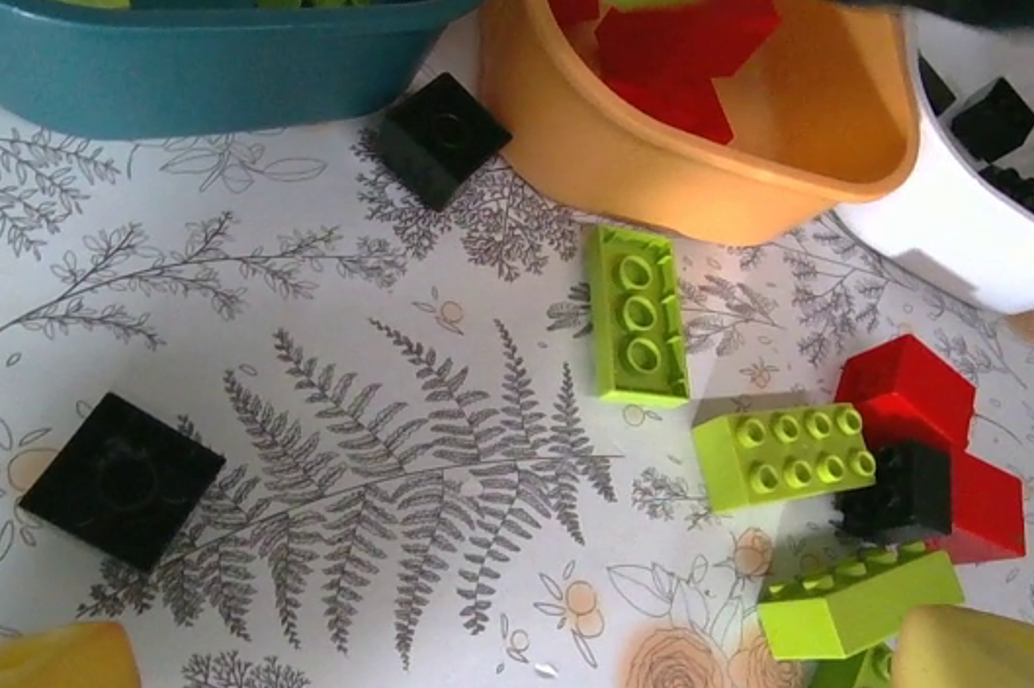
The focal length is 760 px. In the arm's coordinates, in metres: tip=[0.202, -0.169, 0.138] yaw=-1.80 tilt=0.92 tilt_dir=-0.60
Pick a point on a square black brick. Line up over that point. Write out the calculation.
Square black brick: pixel (129, 479)
Spot straight below the gripper: (308, 672)
Error right in the image ≈ -0.049 m
Error up in the image ≈ 0.041 m
Image right, in the arm's axes = (cos(yaw), sin(yaw)) = (cos(-1.80), sin(-1.80)) = (-0.227, -0.974)
Image up, in the arm's axes = (-sin(yaw), cos(yaw)) = (0.974, -0.227)
Move = error right × image right + error up × image up = -0.049 × (-0.227, -0.974) + 0.041 × (0.974, -0.227) = (0.051, 0.038) m
Goal = tip + move = (0.202, -0.169) + (0.051, 0.038) = (0.253, -0.131) m
Distance to move = √(0.051² + 0.038²) = 0.064 m
Lined up before the move (within 0.02 m)? 0.064 ≥ 0.02, so no
